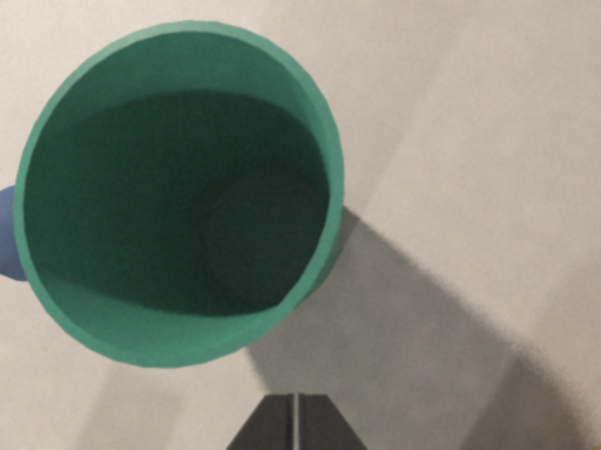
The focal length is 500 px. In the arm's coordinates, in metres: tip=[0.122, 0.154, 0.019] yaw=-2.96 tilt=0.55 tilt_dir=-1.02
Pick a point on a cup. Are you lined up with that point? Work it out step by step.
Cup: pixel (180, 195)
Where the gripper would land: (343, 361)
Offset right in the picture: about -0.059 m
Offset up in the picture: about 0.065 m
Picture right, in the arm's axes = (cos(yaw), sin(yaw)) = (cos(-2.96), sin(-2.96)) = (-0.984, -0.181)
Picture up, in the arm's axes = (-sin(yaw), cos(yaw)) = (0.181, -0.984)
Move = offset right * picture right + offset up * picture up = -0.059 * (-0.984, -0.181) + 0.065 * (0.181, -0.984) = (0.070, -0.053) m
Target = tip + move = (0.122, 0.154) + (0.070, -0.053) = (0.192, 0.101) m
Distance to move = sqrt(0.070^2 + (-0.053)^2) = 0.088 m
Lined up (within 0.02 m)? 0.088 >= 0.02, so no
